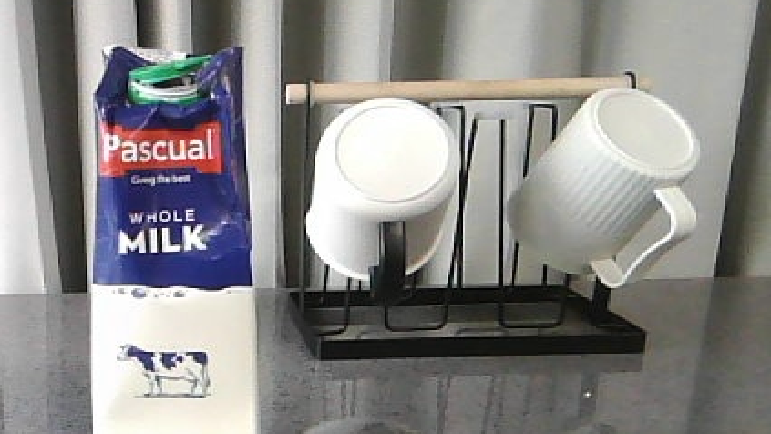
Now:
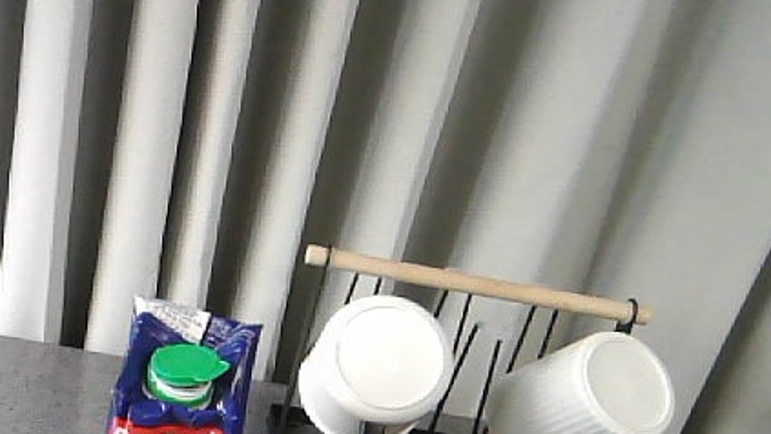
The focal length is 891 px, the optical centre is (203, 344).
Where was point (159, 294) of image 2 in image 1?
hidden
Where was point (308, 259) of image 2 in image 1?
[289, 100]
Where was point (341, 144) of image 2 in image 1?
[300, 20]
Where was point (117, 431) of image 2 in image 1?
[107, 138]
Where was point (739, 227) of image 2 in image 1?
[717, 13]
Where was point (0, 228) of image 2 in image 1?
out of view
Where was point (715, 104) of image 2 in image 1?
out of view
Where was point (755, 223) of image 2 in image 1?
[732, 5]
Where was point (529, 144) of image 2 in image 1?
out of view
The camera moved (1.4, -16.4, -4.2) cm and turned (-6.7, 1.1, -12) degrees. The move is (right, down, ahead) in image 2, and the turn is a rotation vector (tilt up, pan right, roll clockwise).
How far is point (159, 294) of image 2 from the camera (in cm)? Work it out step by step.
Same point in image 1: hidden, so can't triangulate
Depth by eye ≈ 80.5 cm
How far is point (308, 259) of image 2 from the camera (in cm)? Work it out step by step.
Same point in image 1: (289, 100)
Lens distortion: small
With the camera's turn undone = (289, 100) rotated by (6.7, -1.1, 12) degrees = (337, 8)
Shift in y = 8 − 259 = -251 px
Pixels from centre = 8 − 344 = -336 px
Depth = (focal length × move down − pixels from centre × move ahead) ÷ shift = (891 × (-16.4) − (-336) × (-4.2)) ÷ (-251) = (-14612.4 − 1411.2) ÷ (-251) = -16023.6 ÷ (-251) = 63.8 cm
